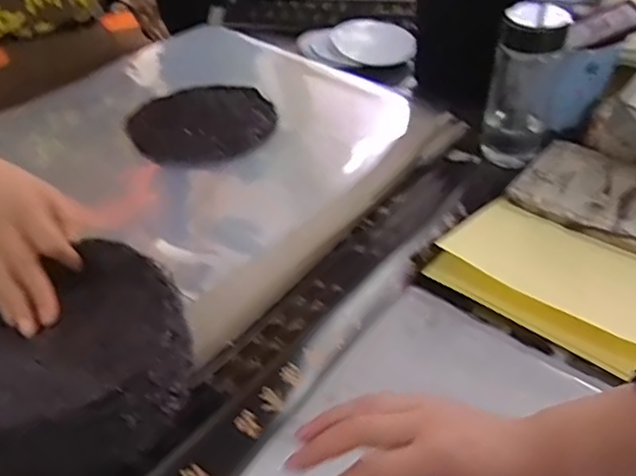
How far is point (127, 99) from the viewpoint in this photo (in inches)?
44.93

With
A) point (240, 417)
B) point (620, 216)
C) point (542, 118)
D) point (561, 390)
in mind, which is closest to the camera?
point (240, 417)

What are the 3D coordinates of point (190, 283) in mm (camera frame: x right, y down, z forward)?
(-172, 63, 836)

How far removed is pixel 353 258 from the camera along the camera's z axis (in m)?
0.65

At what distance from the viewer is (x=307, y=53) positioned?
1.05 metres

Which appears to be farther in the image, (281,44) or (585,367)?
(281,44)

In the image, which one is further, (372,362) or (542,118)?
(542,118)

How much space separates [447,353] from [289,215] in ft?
2.10

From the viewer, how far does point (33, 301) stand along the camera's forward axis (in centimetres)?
49.0

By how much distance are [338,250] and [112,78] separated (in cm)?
64.8

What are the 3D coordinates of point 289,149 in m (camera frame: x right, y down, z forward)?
(-0.052, -0.156, 1.127)

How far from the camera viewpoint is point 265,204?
118.9 cm

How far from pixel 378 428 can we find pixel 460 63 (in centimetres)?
73.6

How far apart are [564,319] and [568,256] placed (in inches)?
5.89

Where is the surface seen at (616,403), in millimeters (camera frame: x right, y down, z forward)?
(171, 95, 347)

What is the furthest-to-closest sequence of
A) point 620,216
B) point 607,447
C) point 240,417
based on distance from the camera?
1. point 620,216
2. point 240,417
3. point 607,447

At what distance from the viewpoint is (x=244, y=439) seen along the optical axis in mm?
484

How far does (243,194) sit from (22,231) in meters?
0.72

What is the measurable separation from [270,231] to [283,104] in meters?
0.24

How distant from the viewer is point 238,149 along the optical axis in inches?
32.09

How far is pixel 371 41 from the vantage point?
3.549ft

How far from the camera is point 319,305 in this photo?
58.9cm

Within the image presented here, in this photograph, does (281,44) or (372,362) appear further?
(281,44)
